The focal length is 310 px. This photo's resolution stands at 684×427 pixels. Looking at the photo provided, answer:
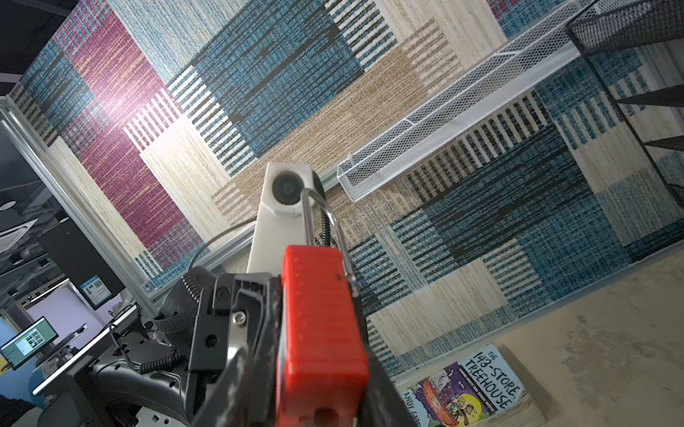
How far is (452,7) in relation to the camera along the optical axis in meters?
0.510

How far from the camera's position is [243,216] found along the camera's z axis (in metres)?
0.632

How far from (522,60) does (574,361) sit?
0.411 m

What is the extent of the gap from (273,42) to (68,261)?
0.746 m

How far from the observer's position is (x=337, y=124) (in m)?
0.571

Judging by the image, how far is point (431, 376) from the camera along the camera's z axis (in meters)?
0.587

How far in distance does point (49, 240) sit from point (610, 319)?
1.159 m

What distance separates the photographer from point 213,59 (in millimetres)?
537

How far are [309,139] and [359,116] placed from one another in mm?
101

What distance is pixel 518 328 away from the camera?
59.4 cm

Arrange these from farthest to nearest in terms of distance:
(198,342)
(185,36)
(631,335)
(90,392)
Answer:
(185,36) → (631,335) → (90,392) → (198,342)

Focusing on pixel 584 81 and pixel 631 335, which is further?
pixel 584 81

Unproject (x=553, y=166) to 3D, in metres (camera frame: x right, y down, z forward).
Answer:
(0.363, -0.079, 0.583)

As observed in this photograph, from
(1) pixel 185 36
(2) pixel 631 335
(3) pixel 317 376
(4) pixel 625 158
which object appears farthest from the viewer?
(4) pixel 625 158

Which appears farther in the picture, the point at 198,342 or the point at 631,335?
the point at 631,335

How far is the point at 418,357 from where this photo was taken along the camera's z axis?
2.333 ft

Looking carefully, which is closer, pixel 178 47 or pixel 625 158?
pixel 178 47

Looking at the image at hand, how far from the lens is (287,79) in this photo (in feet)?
1.795

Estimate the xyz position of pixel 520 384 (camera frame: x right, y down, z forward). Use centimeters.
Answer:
(24.2, 21.9, 47.6)

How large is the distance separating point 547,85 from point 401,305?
459mm

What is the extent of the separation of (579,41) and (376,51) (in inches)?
10.75

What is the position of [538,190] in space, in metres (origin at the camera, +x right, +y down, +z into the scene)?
(0.345, -0.041, 0.596)

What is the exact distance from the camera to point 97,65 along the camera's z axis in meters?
0.545
